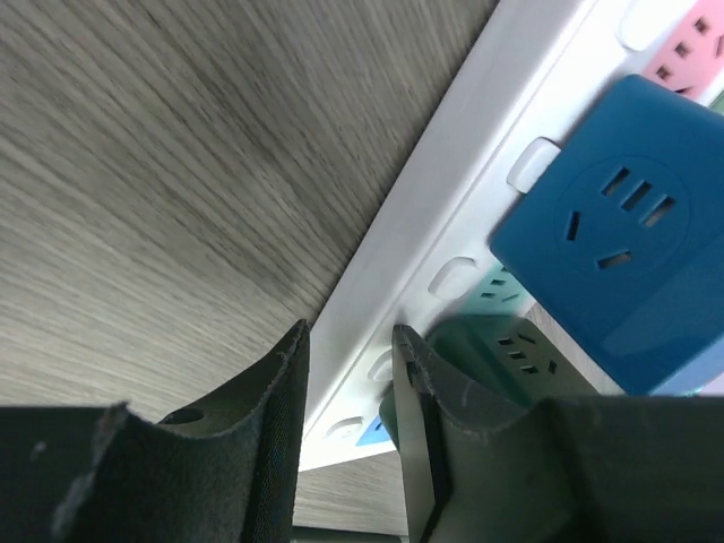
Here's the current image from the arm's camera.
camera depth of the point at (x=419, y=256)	13.3 cm
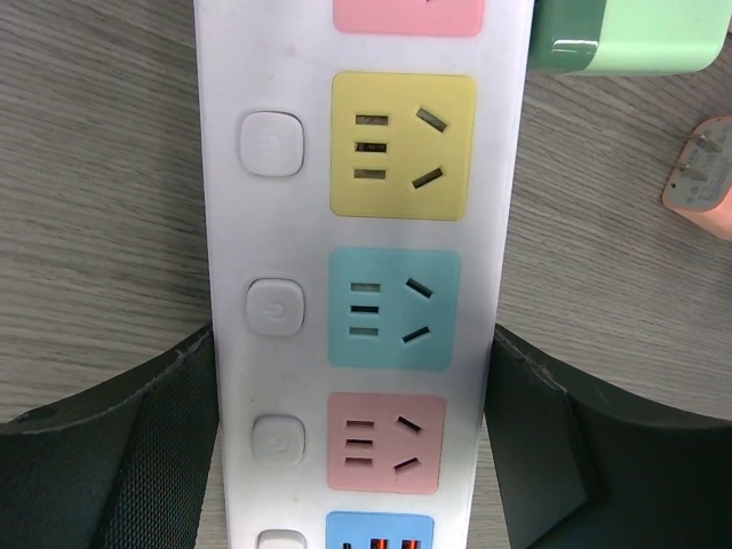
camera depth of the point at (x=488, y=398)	13.2 cm
